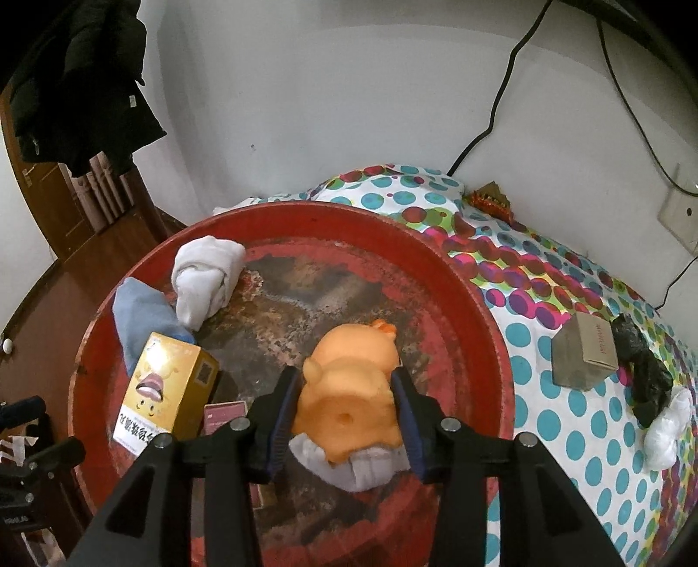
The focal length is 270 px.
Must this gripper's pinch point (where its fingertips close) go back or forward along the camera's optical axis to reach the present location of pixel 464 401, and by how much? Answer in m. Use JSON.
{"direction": "forward", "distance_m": 0.027}

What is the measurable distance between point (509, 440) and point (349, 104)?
1.432 feet

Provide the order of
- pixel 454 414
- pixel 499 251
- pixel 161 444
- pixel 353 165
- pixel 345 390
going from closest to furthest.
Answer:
pixel 161 444 → pixel 345 390 → pixel 454 414 → pixel 499 251 → pixel 353 165

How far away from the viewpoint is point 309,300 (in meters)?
0.219

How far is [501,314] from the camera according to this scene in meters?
0.202

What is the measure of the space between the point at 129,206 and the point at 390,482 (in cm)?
275.5

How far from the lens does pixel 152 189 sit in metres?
1.291

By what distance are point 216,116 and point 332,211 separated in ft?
1.866

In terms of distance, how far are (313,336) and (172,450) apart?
142 mm

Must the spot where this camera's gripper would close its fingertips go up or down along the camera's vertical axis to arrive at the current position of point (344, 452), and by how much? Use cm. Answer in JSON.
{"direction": "down", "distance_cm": 3.0}

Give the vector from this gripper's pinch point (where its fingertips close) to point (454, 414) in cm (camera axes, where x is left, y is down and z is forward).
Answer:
(-7.1, 3.7, 2.4)

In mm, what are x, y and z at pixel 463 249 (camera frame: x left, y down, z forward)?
(-121, -52, 248)

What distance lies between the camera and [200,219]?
1019mm

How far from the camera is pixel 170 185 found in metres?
1.014

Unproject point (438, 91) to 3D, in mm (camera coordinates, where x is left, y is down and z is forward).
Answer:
(-118, -263, 244)

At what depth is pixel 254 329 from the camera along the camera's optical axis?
20.2cm

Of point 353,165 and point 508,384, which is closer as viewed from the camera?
point 508,384

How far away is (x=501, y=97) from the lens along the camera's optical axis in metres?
0.201

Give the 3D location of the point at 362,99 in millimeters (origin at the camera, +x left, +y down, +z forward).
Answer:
(-27, -296, 312)

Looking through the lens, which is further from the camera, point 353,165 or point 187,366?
point 353,165

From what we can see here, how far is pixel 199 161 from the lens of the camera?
711mm

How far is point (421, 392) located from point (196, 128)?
87.5cm

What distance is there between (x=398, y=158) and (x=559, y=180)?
0.765 ft

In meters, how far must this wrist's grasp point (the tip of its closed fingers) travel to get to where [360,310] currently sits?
0.088

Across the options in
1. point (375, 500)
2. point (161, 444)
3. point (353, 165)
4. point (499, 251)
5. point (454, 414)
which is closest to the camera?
point (161, 444)

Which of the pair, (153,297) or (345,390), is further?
(153,297)

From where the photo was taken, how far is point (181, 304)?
174mm
